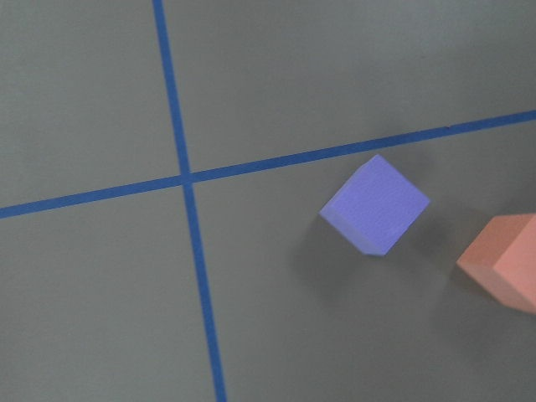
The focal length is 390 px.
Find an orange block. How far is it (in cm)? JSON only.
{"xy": [499, 260], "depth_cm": 32.4}
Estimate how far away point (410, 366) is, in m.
0.372
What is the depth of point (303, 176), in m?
0.384
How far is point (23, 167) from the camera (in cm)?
37.7
